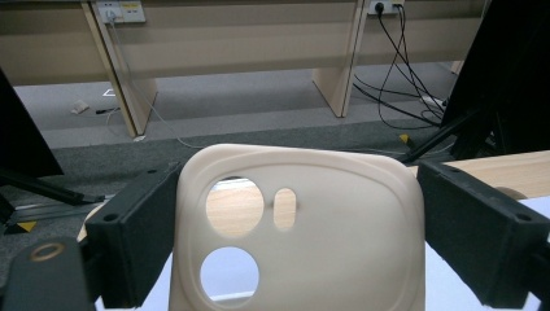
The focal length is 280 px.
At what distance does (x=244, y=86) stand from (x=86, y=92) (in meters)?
1.103

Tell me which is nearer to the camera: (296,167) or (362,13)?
(296,167)

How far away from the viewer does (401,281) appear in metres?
0.088

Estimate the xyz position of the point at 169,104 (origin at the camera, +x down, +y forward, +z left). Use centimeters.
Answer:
(-34.1, 185.7, 69.7)

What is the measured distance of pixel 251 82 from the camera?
2.117 metres

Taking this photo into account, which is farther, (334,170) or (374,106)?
(374,106)

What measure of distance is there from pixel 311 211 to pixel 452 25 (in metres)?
1.764

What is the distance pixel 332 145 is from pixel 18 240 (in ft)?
4.590

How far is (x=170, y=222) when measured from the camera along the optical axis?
3.37 inches

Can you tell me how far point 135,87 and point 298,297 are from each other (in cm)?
170.5

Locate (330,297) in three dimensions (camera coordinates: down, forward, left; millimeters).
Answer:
(45, 88, -17)

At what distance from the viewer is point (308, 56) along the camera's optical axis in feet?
4.853

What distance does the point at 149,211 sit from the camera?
2.88 inches

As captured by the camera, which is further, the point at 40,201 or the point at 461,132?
the point at 461,132

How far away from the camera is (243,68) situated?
4.866 ft

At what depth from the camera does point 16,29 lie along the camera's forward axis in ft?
3.866

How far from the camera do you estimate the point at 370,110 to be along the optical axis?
5.815 feet

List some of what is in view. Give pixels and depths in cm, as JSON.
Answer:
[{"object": "cream phone case", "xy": [350, 233], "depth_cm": 8.9}]
